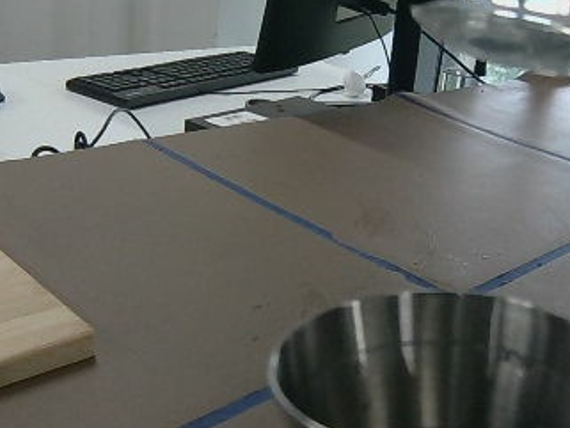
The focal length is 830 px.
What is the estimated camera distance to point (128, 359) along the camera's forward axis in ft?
1.61

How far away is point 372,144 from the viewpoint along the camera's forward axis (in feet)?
3.01

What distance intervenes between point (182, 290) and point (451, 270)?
210 millimetres

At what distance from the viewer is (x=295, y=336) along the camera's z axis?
9.16 inches

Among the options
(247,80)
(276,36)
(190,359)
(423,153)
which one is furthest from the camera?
(247,80)

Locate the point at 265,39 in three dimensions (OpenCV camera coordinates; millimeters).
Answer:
(-23, -212, 1008)

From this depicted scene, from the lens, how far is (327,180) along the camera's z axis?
0.80 meters

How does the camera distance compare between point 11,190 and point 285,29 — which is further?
point 285,29

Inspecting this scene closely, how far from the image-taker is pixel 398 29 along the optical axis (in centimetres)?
119.1

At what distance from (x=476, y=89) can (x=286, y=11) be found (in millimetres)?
362

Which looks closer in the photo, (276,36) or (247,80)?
(276,36)

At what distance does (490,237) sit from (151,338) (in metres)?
0.33

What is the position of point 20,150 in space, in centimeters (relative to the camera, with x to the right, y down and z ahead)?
(-33.2, -8.1, 108.2)

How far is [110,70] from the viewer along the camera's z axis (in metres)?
1.49

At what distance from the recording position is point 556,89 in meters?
1.29

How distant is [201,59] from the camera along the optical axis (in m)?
1.58

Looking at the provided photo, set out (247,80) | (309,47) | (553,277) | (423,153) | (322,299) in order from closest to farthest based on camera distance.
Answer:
(322,299), (553,277), (423,153), (309,47), (247,80)

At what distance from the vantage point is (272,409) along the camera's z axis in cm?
45.8

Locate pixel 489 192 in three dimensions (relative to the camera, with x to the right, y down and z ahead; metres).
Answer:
(0.203, -0.021, 0.808)

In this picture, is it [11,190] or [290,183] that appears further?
[290,183]

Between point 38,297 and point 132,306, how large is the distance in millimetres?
61

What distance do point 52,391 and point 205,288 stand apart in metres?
0.14

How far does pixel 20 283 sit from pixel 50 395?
9.8 centimetres
